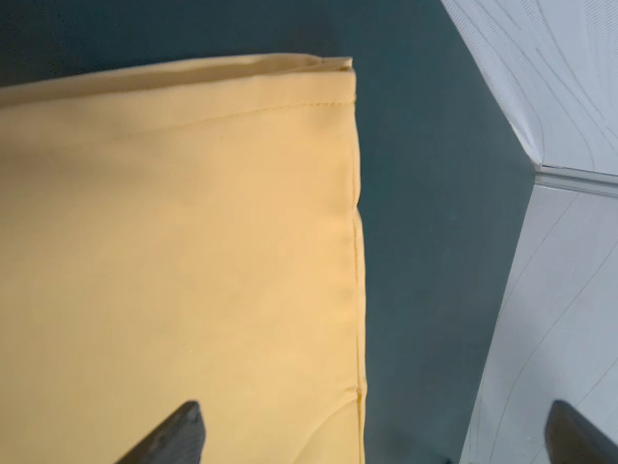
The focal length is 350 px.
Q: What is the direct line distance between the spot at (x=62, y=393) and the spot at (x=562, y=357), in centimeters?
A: About 64.3 centimeters.
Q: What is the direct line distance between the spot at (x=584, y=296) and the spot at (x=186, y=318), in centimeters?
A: About 61.0 centimeters.
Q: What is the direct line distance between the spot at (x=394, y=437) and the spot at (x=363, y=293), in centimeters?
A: About 19.3 centimeters.
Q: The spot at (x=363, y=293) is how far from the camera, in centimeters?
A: Its depth is about 26.4 centimeters.
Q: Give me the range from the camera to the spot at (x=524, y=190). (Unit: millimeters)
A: It's roughly 516 millimeters from the lens.
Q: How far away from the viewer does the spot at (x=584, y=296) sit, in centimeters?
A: Close to 50.8 centimeters.
